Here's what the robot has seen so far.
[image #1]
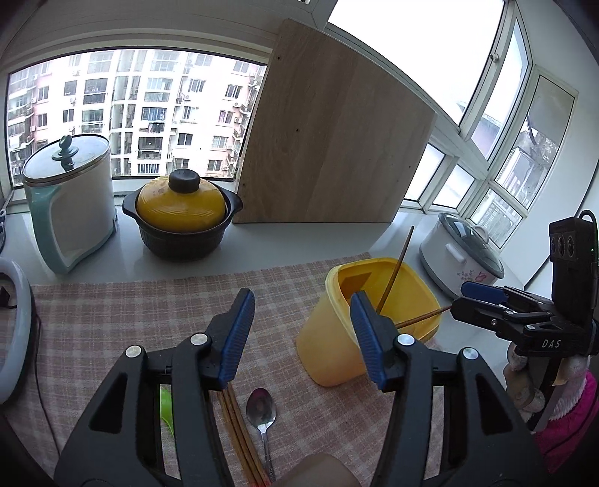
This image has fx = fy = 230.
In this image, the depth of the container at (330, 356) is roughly 9 inches.
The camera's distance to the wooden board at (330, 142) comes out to 18 inches.
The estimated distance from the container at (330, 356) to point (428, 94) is 34 inches.
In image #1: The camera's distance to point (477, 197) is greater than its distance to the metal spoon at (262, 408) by 45 inches.
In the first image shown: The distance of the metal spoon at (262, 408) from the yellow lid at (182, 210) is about 11 inches.
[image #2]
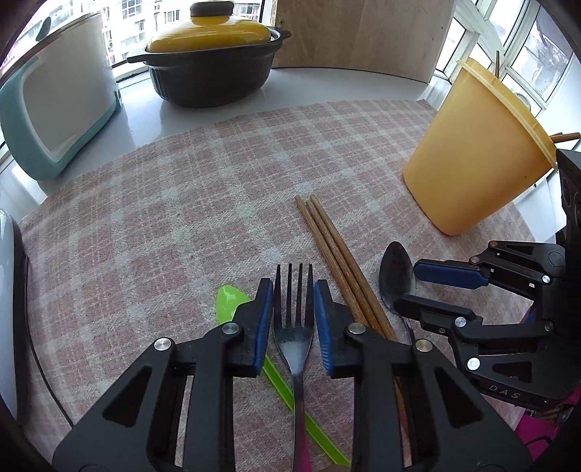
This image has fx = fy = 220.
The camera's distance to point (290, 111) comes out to 9 inches.
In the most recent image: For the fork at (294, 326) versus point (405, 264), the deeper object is point (405, 264).
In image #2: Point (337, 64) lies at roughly 13 inches from the camera.
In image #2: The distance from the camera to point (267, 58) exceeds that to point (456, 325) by 4 inches.
